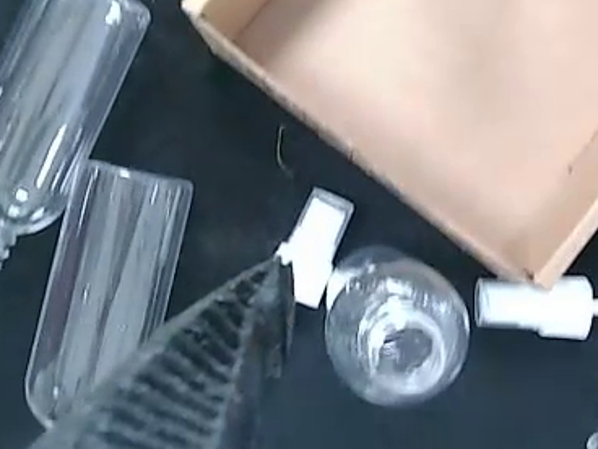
- What is the distance between the camera and the spot at pixel (239,165)? Use a full sentence.
- The spot at pixel (239,165) lies at roughly 29.3 cm from the camera.
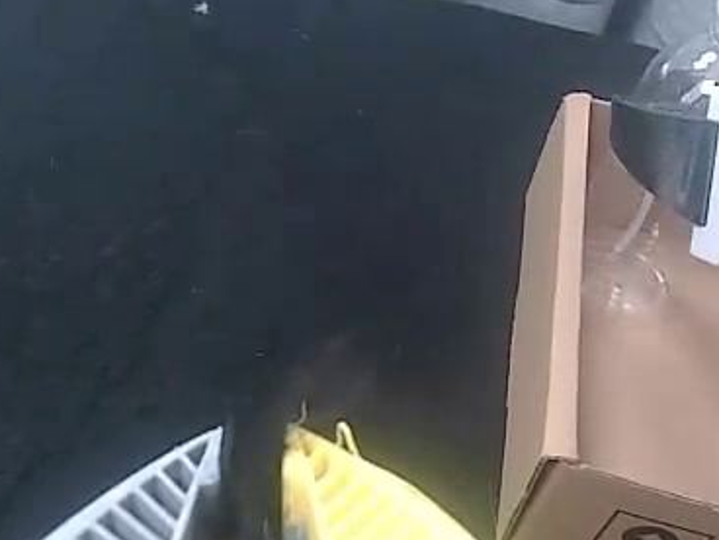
- What is the distance between the camera and the spot at pixel (653,513)? Use a full sentence.
- The spot at pixel (653,513) lies at roughly 20.5 cm from the camera.
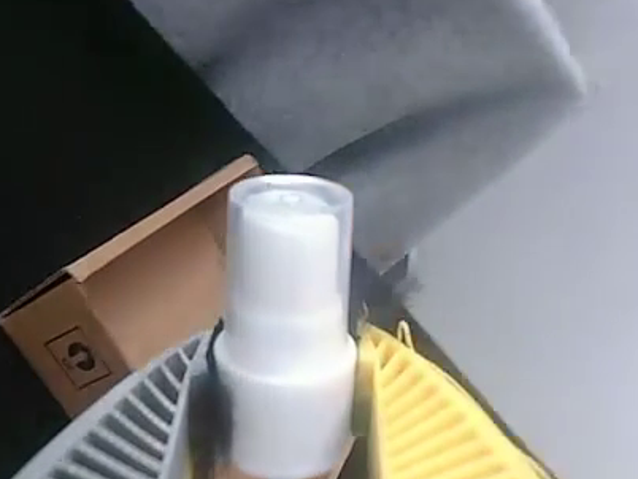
- What is the distance between the camera and the spot at pixel (484,35)? Use a full sentence.
- The spot at pixel (484,35) lies at roughly 46.2 cm from the camera.
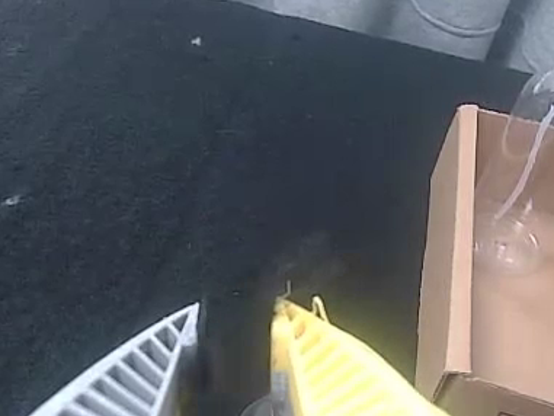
- What is the distance between the camera and the spot at pixel (496,85)? Use a full sentence.
- The spot at pixel (496,85) lies at roughly 41.6 cm from the camera.
